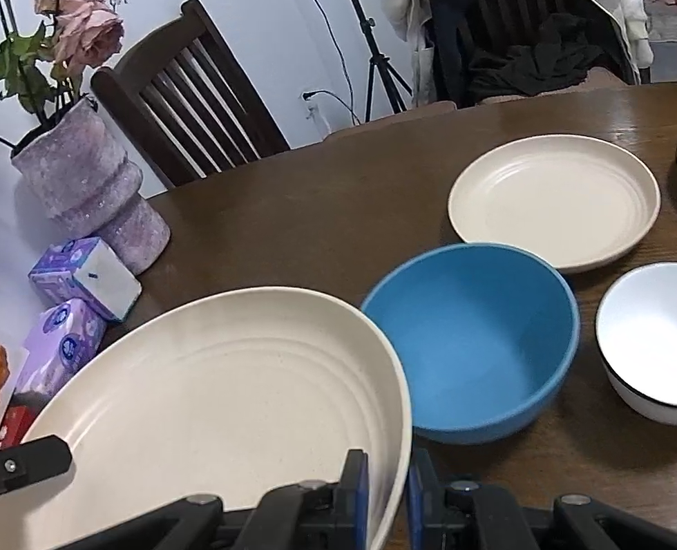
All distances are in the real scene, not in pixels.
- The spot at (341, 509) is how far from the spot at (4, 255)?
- Roughly 681 mm.
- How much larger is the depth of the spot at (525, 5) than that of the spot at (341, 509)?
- Roughly 1048 mm.
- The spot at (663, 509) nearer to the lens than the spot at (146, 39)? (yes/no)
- Yes.
